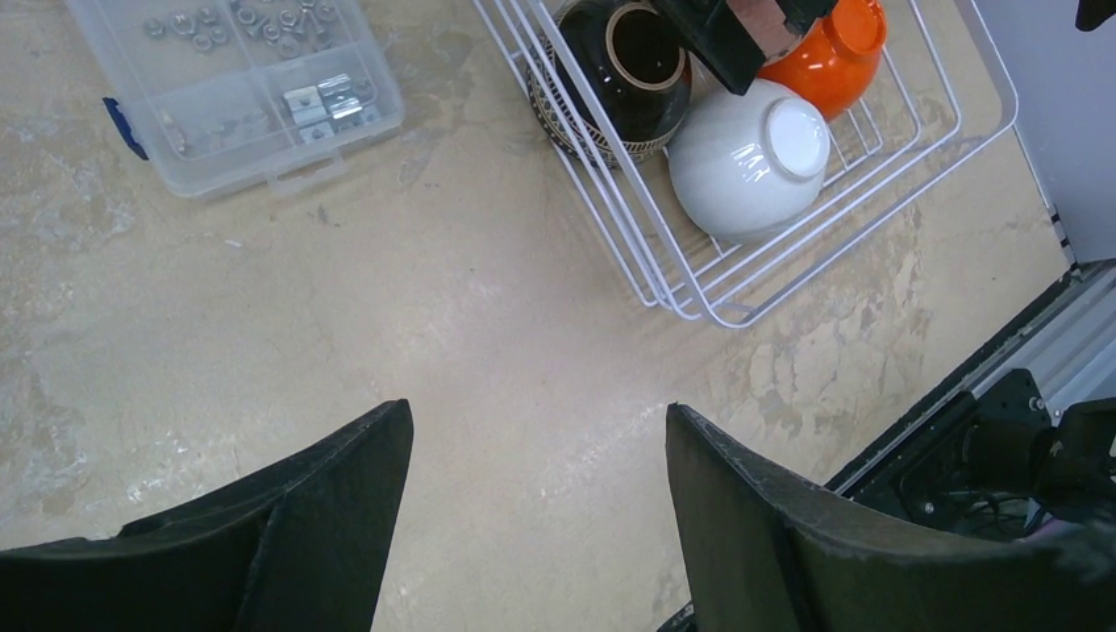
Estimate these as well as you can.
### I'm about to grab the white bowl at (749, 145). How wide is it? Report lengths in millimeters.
104 millimeters

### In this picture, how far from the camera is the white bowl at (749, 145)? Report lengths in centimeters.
36.6 centimeters

